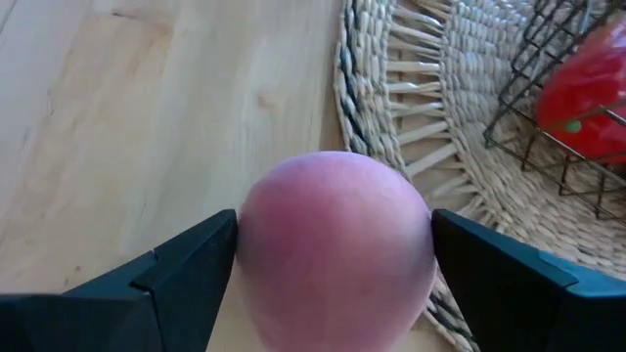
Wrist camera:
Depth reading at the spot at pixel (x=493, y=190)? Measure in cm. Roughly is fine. 15
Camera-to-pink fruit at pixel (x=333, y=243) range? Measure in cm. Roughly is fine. 9
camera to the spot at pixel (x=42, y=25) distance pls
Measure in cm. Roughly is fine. 13
